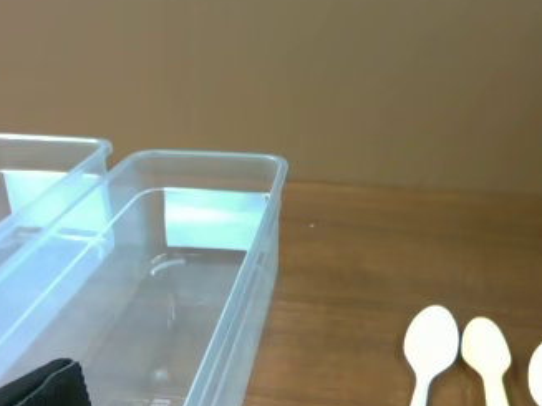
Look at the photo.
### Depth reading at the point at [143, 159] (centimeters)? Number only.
45.5

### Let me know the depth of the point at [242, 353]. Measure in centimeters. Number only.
34.7

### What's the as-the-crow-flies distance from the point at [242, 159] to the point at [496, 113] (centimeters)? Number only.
29.9

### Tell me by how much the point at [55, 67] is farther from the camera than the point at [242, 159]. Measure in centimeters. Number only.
20.1

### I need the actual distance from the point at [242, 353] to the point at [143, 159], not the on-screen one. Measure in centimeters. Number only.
19.0

